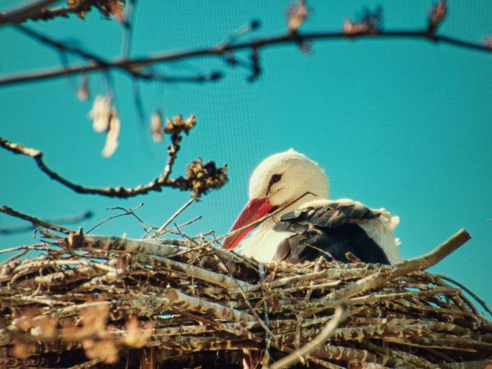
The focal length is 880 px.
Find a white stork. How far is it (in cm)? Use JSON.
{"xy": [307, 218], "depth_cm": 200.2}
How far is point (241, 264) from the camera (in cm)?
163.7
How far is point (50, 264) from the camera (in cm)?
154.2
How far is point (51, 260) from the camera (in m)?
1.536
